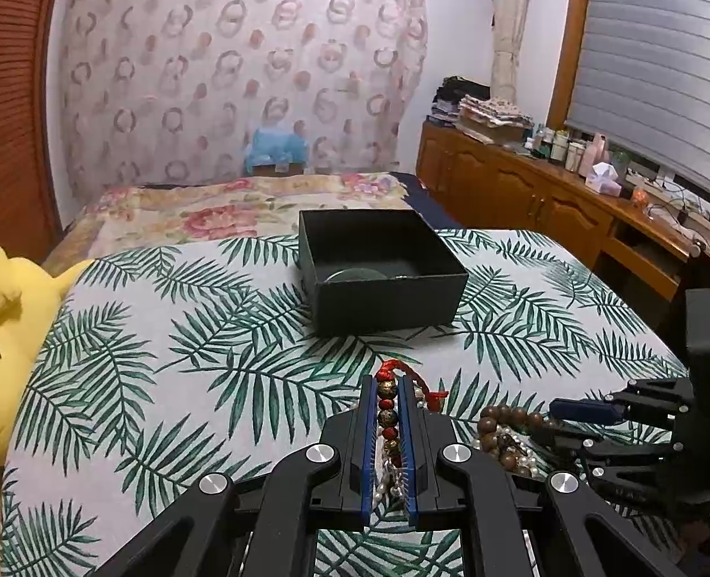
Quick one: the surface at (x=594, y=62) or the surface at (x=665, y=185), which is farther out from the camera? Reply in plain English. The surface at (x=594, y=62) is farther.
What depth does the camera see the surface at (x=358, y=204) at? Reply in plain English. 1.31 m or so.
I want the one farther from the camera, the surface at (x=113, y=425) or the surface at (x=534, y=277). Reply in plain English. Looks like the surface at (x=534, y=277).
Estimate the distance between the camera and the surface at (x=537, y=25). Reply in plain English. It's roughly 1.48 m from the lens.
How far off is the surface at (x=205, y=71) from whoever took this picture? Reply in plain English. Approximately 1.57 m.
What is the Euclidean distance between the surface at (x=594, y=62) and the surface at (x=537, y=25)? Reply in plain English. About 0.50 m apart.
